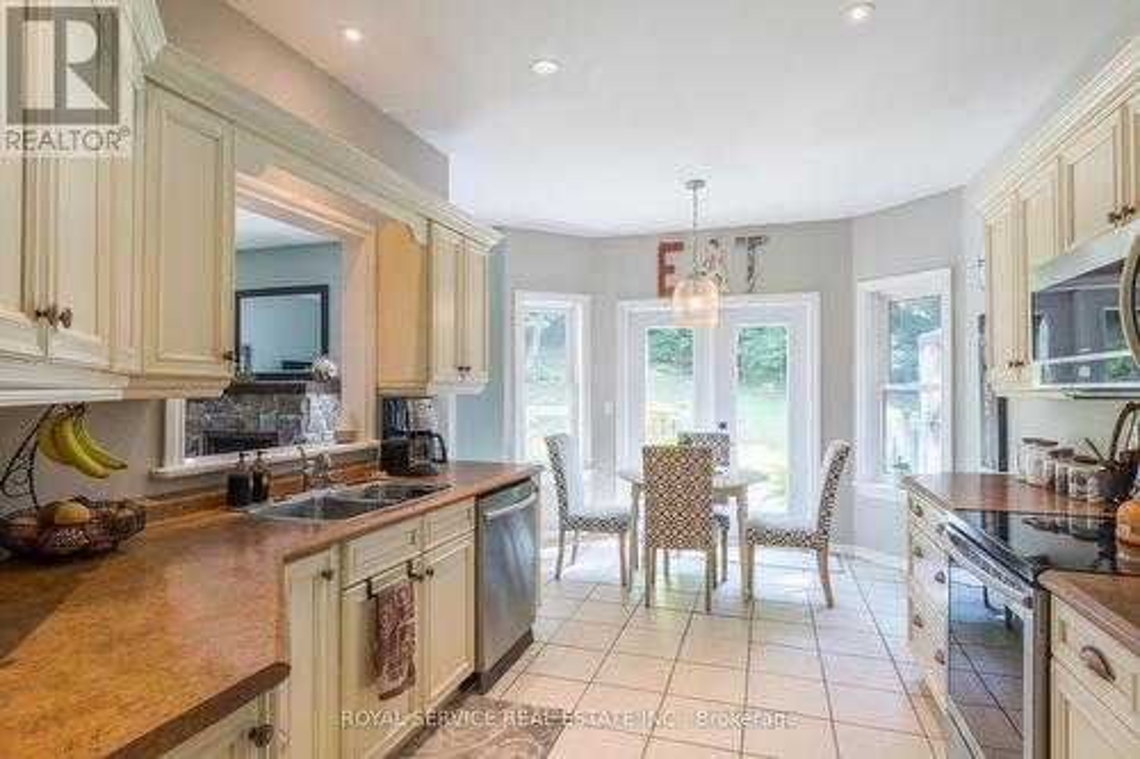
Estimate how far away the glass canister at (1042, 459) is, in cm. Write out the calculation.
Endpoints: (1044, 438), (1033, 485)
Physical size: about 20.5 cm
Size in pixels = sqrt((1044 - 1033)^2 + (485 - 438)^2) = 48 px
Focal length: about 620 px
Distance = focal length * physical size / size in pixels = 620 * 20.5 / 48 = 264.8 cm
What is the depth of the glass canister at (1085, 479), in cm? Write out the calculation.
Endpoints: (1088, 457), (1088, 502)
Physical size: about 17.1 cm
Size in pixels = 502 - 457 = 45 px
Distance = focal length * physical size / size in pixels = 620 * 17.1 / 45 = 235.6 cm
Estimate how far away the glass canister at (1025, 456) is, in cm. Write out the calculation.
Endpoints: (1027, 436), (1018, 479)
Physical size: about 19.5 cm
Size in pixels = sqrt((1027 - 1018)^2 + (479 - 436)^2) = 44 px
Distance = focal length * physical size / size in pixels = 620 * 19.5 / 44 = 274.8 cm
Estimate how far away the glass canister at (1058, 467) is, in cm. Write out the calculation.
Endpoints: (1065, 446), (1058, 493)
Physical size: about 19.5 cm
Size in pixels = sqrt((1065 - 1058)^2 + (493 - 446)^2) = 48 px
Distance = focal length * physical size / size in pixels = 620 * 19.5 / 48 = 251.9 cm
